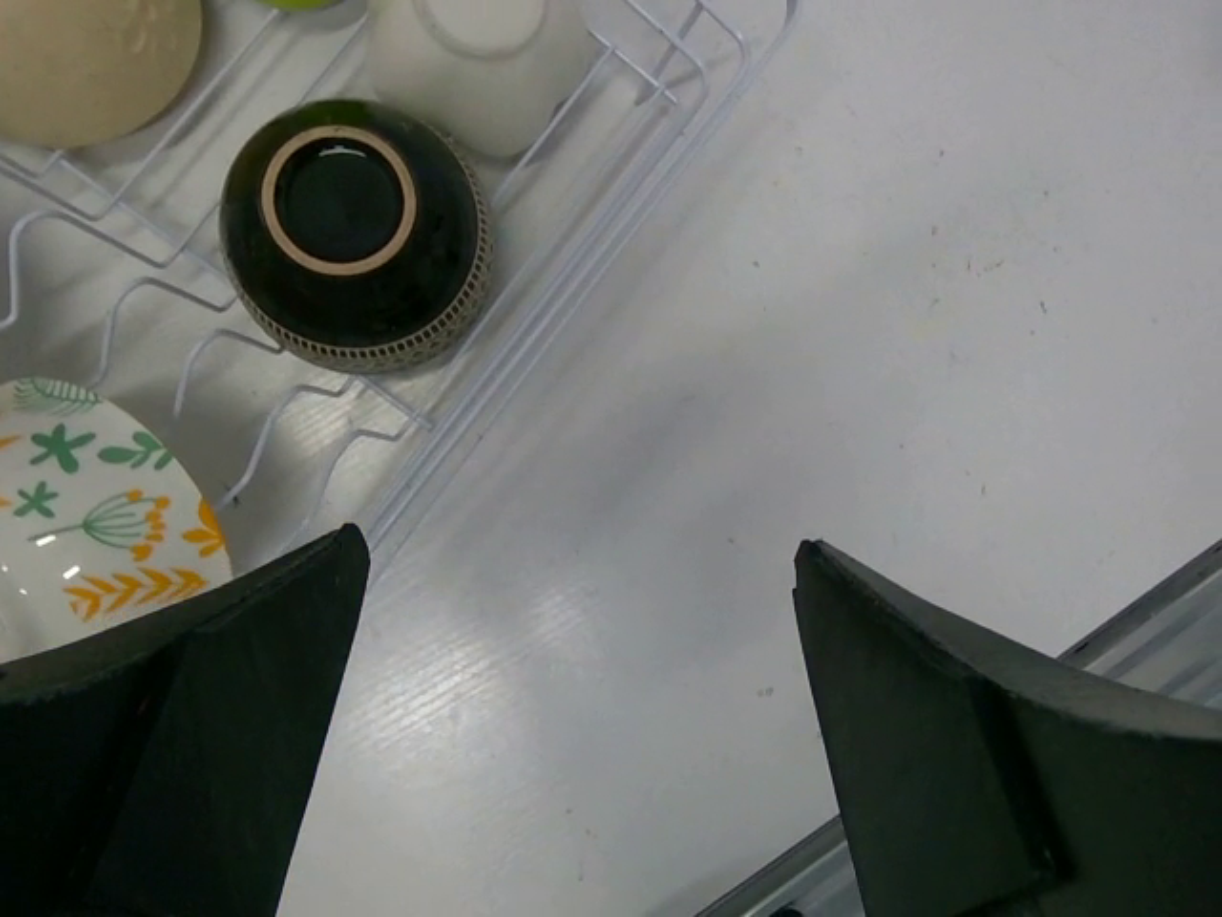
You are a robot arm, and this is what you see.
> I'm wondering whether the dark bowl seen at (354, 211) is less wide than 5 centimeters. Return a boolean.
false
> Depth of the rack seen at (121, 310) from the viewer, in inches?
13.1 inches
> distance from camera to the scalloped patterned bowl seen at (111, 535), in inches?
9.6 inches
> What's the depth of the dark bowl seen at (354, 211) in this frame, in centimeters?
26.7 centimeters
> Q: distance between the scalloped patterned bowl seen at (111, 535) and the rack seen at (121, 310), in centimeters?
13.8 centimeters
